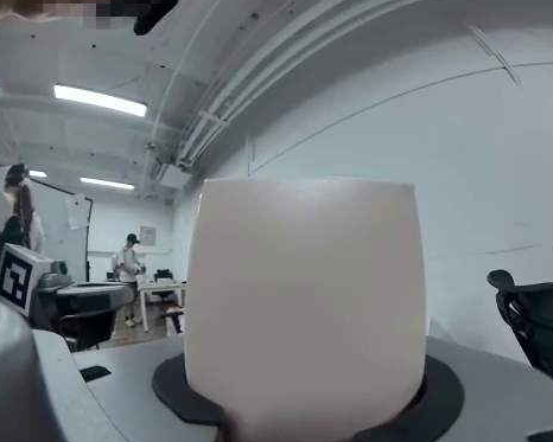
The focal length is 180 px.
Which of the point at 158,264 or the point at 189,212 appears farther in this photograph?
the point at 158,264

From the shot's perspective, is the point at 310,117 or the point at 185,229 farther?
the point at 185,229

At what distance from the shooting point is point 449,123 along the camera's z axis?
68.1 cm

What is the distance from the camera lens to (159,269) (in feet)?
15.943

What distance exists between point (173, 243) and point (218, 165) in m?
3.197

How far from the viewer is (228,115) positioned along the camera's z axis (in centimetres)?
193.4

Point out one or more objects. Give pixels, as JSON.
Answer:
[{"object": "folder", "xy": [302, 293]}]

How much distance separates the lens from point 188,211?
153.84 inches

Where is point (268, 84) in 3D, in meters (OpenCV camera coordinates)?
(-0.101, -1.291, 1.503)

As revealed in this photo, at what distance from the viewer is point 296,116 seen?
1652mm

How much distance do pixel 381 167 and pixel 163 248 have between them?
5878 millimetres

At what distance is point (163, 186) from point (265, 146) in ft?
12.669

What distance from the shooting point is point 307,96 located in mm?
1571

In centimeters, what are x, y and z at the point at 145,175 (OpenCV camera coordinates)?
(-306.1, -108.5, 374.5)

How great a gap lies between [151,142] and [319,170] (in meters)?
2.695

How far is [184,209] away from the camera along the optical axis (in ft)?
13.635

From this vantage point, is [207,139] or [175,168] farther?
[175,168]

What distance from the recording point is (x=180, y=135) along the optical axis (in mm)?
2867
